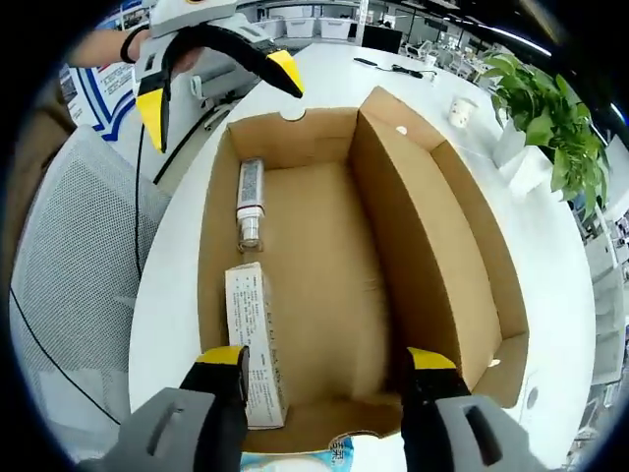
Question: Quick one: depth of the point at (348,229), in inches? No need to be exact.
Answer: 9 inches

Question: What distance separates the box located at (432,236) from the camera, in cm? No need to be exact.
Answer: 14 centimeters

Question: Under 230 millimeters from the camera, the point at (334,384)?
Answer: Yep

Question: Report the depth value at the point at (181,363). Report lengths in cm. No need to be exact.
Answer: 16 centimeters

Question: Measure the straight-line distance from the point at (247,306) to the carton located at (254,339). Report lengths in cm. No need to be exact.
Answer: 2 centimeters

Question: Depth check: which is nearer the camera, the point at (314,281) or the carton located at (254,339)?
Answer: The carton located at (254,339)

